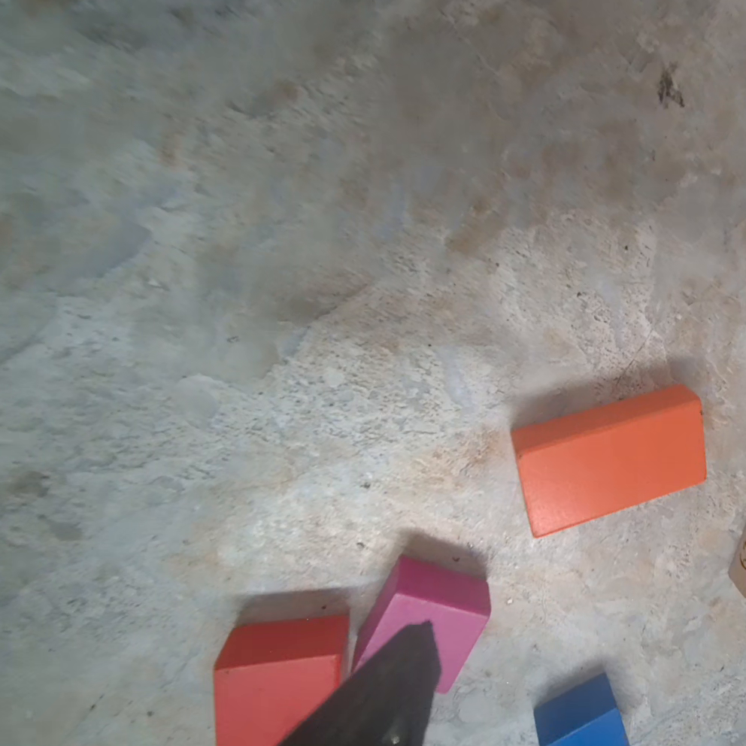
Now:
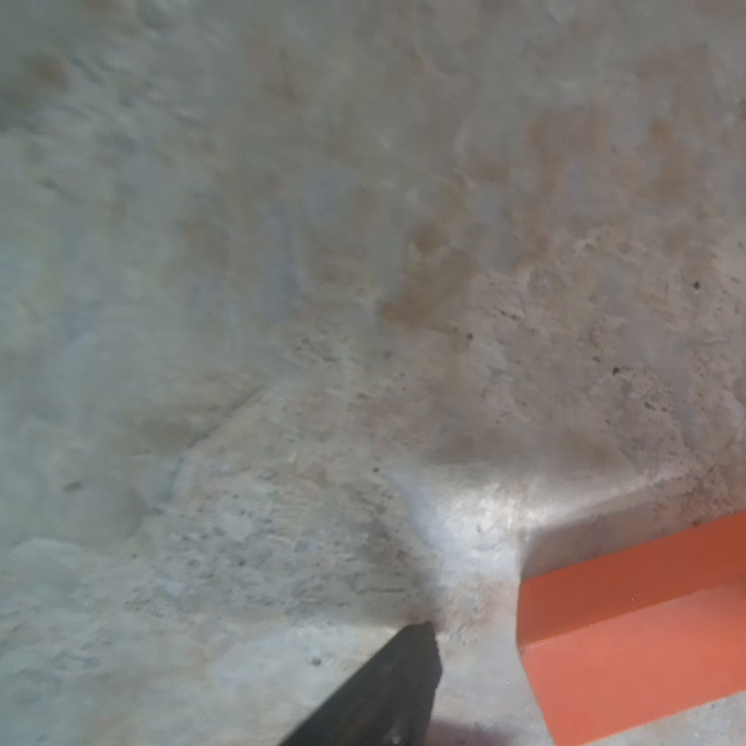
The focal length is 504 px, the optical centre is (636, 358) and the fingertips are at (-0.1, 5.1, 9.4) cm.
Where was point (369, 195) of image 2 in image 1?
[451, 176]
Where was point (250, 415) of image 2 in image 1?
[358, 301]
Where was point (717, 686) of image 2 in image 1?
[632, 492]
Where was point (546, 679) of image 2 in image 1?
[532, 481]
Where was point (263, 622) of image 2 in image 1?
[336, 451]
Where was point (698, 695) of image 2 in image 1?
[621, 498]
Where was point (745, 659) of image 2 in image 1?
[649, 474]
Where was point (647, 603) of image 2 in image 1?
[598, 430]
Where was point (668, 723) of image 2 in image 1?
[599, 543]
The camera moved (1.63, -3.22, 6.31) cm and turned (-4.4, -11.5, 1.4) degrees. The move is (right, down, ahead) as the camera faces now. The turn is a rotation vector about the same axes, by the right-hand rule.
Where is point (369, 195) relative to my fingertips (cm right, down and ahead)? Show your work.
In image 1: (451, 176)
Lens distortion: small
Corrected for the turn = (451, 176) rotated by (4.4, 11.5, -1.4) degrees = (551, 145)
Shift in x = 551 - 369 = 182 px
Pixels from centre = 551 - 636 = -85 px
Depth = (focal length * move right - pixels from centre * move ahead) / shift = (504 * 1.63 - (-85) * 6.31) / 182 = (821.52 - (-536.35)) / 182 = 1357.87 / 182 = 7.5 cm
Right of the camera = (x - centre x) * depth / focal length = (369 - 636) * 7.5 / 504 = -4.0 cm
Down from the camera = (y - centre y) * depth / focal length = (195 - 358) * 7.5 / 504 = -2.4 cm
From the fingertips = (right, down, depth) - fingertips = (-4.0, -2.4, 7.5) - (-0.1, 5.1, 9.4) = (-3.9, -7.5, -1.9) cm
If I closed now, would that point be between the fingertips? no
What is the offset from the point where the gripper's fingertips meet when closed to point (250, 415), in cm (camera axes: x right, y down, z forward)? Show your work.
In image 1: (358, 301)
Lens distortion: small
Corrected for the turn = (358, 301) rotated by (4.4, 11.5, -1.4) degrees = (475, 273)
Shift in x = 475 - 250 = 225 px
Pixels from centre = 475 - 636 = -161 px
Depth = (focal length * move right - pixels from centre * move ahead) / shift = (504 * 1.63 - (-161) * 6.31) / 225 = (821.52 - (-1015.91)) / 225 = 1837.43 / 225 = 8.2 cm
Right of the camera = (x - centre x) * depth / focal length = (250 - 636) * 8.2 / 504 = -6.3 cm
Down from the camera = (y - centre y) * depth / focal length = (415 - 358) * 8.2 / 504 = 0.9 cm
From the fingertips = (right, down, depth) - fingertips = (-6.3, 0.9, 8.2) - (-0.1, 5.1, 9.4) = (-6.2, -4.2, -1.2) cm
If I closed now, would that point be between the fingertips? no
